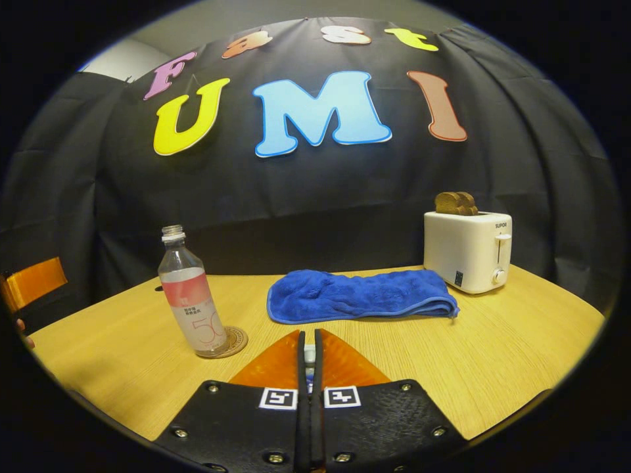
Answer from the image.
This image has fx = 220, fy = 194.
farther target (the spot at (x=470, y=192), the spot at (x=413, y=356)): the spot at (x=470, y=192)
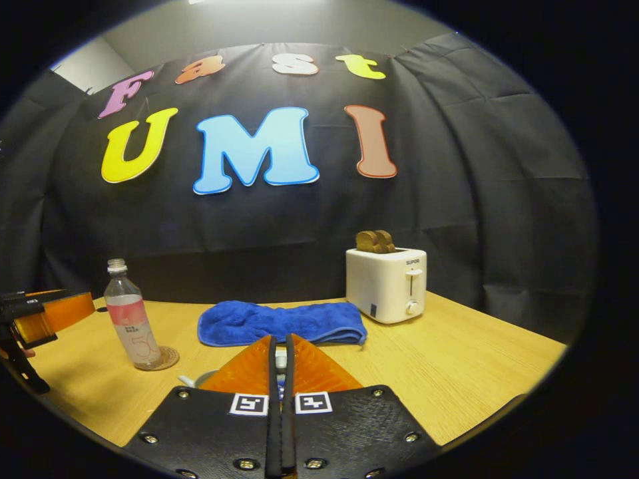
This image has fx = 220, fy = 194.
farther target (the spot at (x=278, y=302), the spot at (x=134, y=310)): the spot at (x=278, y=302)
